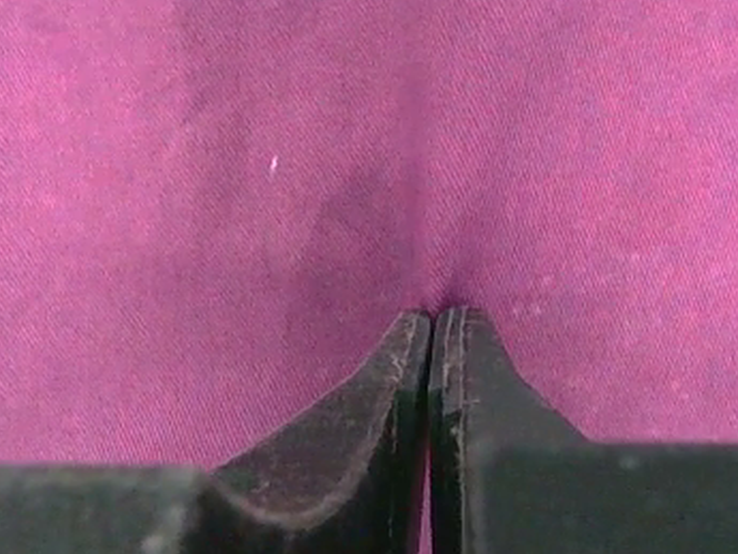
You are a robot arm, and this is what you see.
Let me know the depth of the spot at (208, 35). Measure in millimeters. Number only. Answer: 140
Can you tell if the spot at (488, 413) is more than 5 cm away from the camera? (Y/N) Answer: Y
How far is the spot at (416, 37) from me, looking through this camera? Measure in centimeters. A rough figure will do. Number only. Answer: 14
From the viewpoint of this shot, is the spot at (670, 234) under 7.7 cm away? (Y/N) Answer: N
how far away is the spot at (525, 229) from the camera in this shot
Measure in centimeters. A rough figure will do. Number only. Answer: 14
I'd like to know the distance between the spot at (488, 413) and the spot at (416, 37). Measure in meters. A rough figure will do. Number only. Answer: 0.07
